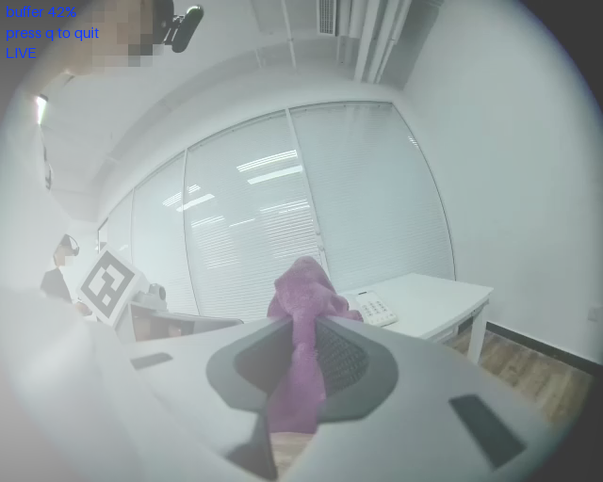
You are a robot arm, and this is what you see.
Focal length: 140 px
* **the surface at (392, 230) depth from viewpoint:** 35.2 in.
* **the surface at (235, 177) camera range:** 39.7 in.
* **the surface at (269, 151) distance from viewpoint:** 39.6 in.
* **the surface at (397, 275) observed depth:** 34.6 in.
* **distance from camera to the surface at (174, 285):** 38.5 in.
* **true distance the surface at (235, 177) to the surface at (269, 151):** 13.7 in.
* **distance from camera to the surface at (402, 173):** 35.5 in.
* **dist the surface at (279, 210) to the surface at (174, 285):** 45.2 in.
